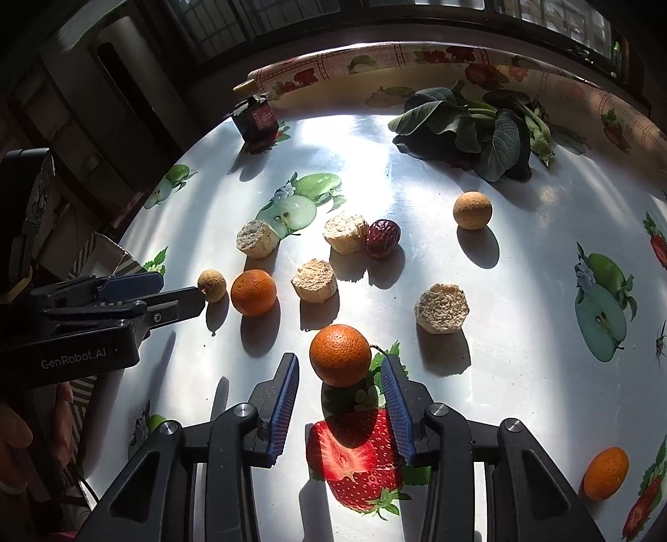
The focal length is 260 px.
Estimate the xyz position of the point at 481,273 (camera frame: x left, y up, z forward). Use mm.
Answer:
(-93, 15, 144)

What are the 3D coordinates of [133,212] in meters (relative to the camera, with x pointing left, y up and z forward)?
(1.125, 0.470, 1.045)

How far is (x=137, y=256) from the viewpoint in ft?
0.864

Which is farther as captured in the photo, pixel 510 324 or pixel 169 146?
pixel 169 146

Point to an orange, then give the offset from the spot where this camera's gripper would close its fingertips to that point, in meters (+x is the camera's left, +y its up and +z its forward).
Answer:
(339, 355), offset (-0.001, 0.009, -0.012)

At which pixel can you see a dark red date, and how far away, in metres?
[383, 238], 0.154 metres

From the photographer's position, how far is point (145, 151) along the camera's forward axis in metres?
1.250

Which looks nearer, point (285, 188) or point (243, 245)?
point (243, 245)

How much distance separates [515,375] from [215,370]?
0.628 feet

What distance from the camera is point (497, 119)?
6.71 inches

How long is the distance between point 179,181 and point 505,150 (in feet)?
1.375

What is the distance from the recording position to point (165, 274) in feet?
0.746

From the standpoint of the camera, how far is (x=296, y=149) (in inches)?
10.48

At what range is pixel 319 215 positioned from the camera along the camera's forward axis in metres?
0.201

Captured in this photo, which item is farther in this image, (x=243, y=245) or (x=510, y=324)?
(x=243, y=245)

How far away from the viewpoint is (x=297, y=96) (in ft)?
1.125

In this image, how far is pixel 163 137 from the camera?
1217mm

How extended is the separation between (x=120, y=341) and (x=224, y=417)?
0.178 feet

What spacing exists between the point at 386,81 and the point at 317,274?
0.382 m
